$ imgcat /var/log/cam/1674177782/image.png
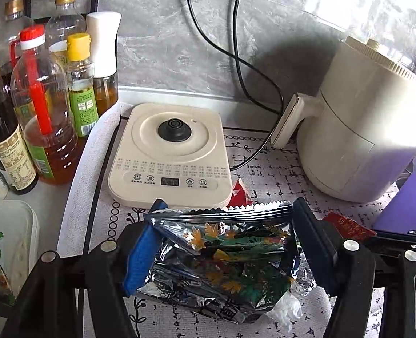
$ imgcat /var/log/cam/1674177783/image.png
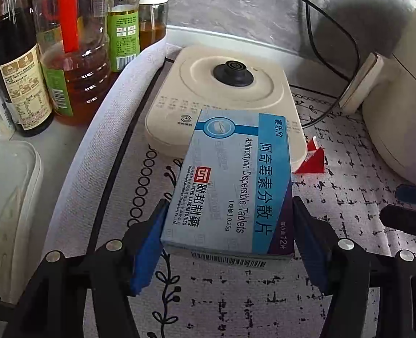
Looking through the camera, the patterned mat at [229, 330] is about 136 mm away.
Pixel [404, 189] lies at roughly 151 mm from the camera.
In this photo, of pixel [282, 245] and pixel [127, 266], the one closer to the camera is pixel [127, 266].
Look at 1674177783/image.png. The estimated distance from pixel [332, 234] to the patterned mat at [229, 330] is 116 mm.
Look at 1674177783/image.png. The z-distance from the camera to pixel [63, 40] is 146 mm.
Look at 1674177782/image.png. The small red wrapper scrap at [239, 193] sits 301 mm from the camera.
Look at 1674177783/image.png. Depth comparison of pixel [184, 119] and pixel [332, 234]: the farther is pixel [184, 119].
